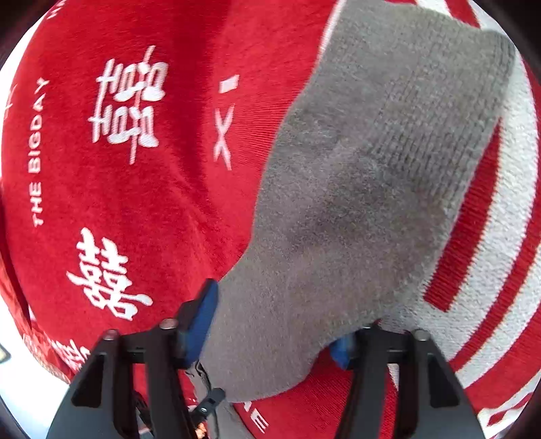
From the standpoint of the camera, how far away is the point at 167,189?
0.29 metres

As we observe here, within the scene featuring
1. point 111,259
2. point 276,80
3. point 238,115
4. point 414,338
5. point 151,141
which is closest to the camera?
point 414,338

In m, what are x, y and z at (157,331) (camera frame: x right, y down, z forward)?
(-0.044, 0.042, 0.069)

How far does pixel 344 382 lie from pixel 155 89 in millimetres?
382

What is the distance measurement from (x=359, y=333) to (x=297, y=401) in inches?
4.24

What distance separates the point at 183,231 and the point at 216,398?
0.25 m

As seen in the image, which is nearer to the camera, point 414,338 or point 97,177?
point 414,338

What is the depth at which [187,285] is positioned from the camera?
0.35 metres

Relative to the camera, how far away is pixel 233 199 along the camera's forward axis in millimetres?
204

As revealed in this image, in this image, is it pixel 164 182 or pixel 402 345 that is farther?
pixel 164 182

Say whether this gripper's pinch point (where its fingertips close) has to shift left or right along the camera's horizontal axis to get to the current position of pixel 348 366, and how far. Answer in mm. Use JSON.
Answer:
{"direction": "right", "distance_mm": 31}

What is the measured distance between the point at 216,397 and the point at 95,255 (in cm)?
32.9

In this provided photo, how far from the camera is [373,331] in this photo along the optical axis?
68mm

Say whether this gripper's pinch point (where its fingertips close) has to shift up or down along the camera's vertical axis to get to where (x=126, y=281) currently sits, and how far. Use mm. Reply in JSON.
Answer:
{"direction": "down", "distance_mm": 65}

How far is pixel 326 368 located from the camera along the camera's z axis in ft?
0.37

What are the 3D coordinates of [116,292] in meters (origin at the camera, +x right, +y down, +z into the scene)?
(-0.306, 0.130, 0.329)

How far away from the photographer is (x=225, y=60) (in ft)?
0.59

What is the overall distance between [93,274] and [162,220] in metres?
0.21

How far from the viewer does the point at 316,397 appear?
0.11 m

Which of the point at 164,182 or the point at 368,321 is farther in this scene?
the point at 164,182

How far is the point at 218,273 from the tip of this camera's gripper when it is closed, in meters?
0.14

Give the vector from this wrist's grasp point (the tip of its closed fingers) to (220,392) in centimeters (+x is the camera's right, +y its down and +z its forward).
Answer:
(-5.7, 16.5, 6.5)

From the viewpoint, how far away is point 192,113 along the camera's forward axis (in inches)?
9.51

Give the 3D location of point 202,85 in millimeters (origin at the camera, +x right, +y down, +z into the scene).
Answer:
(-85, -192, 221)

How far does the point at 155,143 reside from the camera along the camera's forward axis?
255 mm

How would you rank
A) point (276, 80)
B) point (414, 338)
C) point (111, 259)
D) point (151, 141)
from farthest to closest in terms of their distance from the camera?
point (111, 259) > point (151, 141) > point (276, 80) > point (414, 338)
